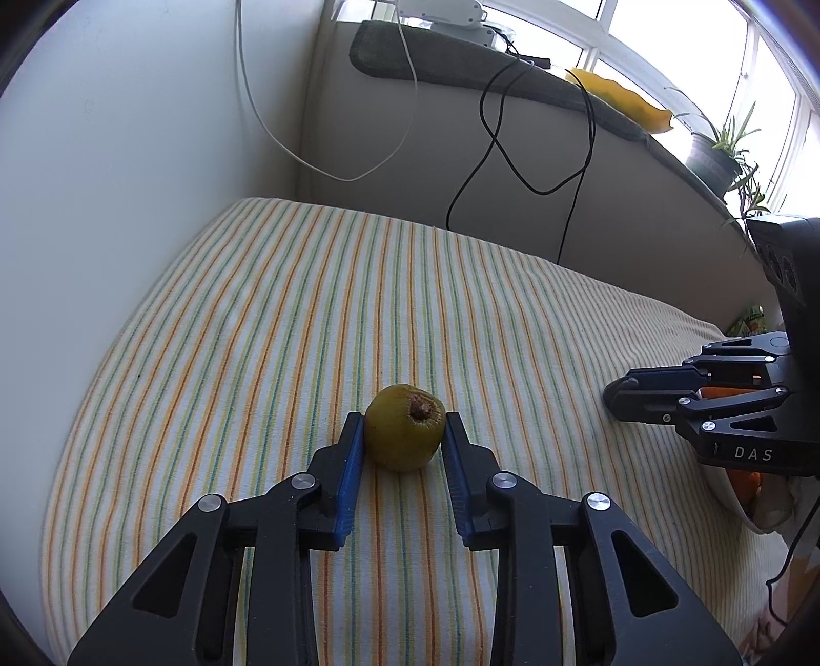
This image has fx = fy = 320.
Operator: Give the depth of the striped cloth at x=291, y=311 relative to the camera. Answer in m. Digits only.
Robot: 0.157
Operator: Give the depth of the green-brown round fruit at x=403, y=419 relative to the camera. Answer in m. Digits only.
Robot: 0.108
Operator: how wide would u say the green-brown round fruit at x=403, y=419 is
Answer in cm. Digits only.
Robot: 2.9
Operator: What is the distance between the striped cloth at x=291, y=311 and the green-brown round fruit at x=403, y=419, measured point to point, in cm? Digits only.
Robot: 8.7
